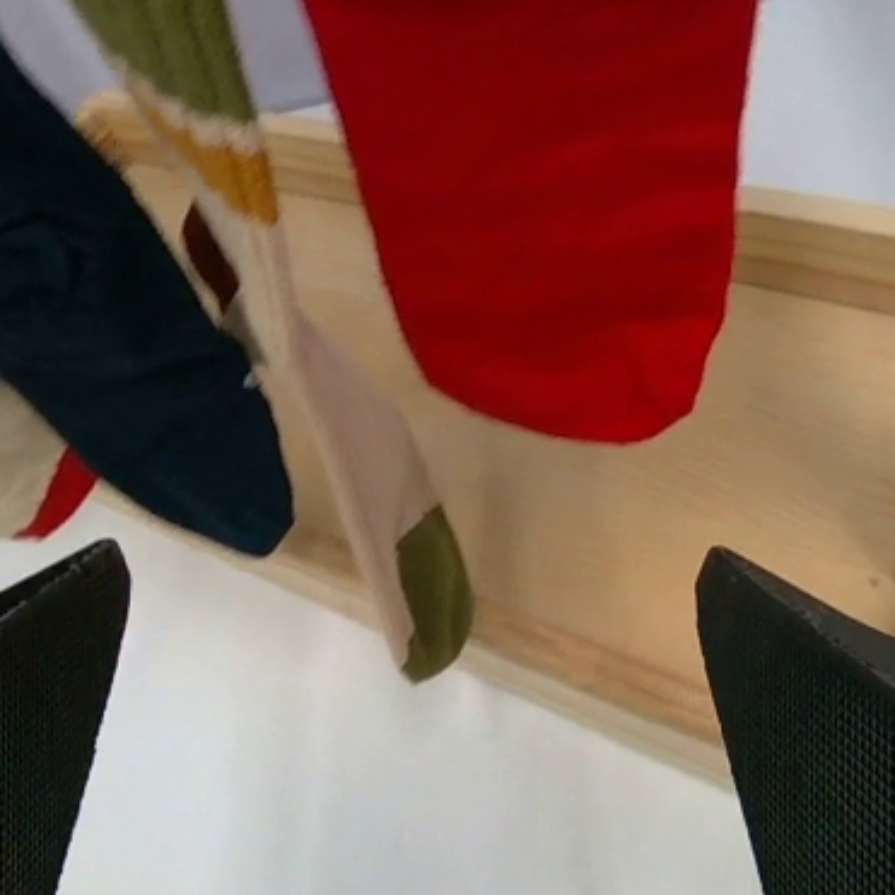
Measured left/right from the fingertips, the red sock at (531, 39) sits 2.0 centimetres to the right.
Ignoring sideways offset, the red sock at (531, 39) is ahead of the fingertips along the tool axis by 6.9 centimetres.
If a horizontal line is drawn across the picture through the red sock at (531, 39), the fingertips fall below it.
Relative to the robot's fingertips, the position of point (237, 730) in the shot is lower.
